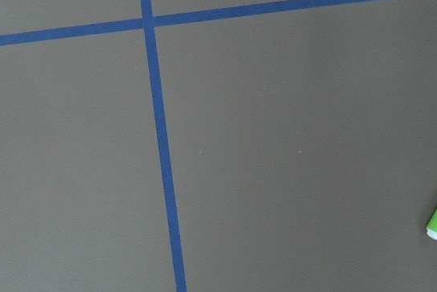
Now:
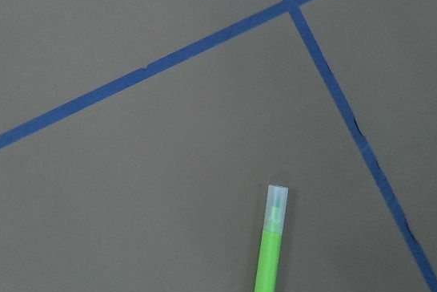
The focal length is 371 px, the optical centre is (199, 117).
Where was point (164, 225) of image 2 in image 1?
[395, 114]
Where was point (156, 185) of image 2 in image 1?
[400, 81]
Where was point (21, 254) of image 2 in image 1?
[282, 96]
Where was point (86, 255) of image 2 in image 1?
[329, 114]
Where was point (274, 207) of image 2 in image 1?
out of view
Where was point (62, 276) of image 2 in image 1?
[306, 123]
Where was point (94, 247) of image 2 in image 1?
[337, 110]
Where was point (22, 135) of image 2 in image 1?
[312, 5]
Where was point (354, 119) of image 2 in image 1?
out of view
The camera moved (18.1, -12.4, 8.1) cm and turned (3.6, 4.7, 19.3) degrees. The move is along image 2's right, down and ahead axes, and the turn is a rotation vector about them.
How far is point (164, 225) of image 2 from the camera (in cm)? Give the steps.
Match in image 1: (395, 114)
Lens distortion: small
With the camera's turn undone = (395, 114) rotated by (-3.6, -4.7, -19.3) degrees = (350, 80)
Shift in x = 350 - 164 = 186 px
Pixels from centre = 350 - 199 = 151 px
Depth = (focal length * move right - pixels from centre * move ahead) / shift = (371 * 18.1 - 151 * 8.1) / 186 = (6715.1 - 1223.1) / 186 = 5492 / 186 = 29.5 cm
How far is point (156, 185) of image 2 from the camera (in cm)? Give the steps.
Match in image 1: (400, 81)
Lens distortion: small
With the camera's turn undone = (400, 81) rotated by (-3.6, -4.7, -19.3) degrees = (343, 49)
Shift in x = 343 - 156 = 187 px
Pixels from centre = 343 - 199 = 144 px
Depth = (focal length * move right - pixels from centre * move ahead) / shift = (371 * 18.1 - 144 * 8.1) / 187 = (6715.1 - 1166.4) / 187 = 5548.7 / 187 = 29.7 cm
